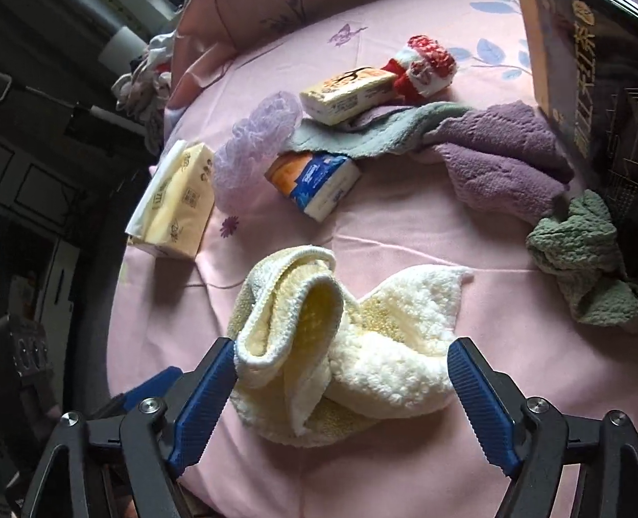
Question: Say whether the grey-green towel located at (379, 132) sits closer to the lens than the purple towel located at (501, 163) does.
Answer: no

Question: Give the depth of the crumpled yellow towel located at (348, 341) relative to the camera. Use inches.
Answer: 6.1

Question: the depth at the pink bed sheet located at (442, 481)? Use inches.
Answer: 4.9

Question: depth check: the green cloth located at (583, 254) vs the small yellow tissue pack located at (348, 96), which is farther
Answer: small yellow tissue pack

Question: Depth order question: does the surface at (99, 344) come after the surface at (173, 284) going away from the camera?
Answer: yes

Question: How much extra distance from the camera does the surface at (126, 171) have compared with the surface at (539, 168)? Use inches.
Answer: 65.8

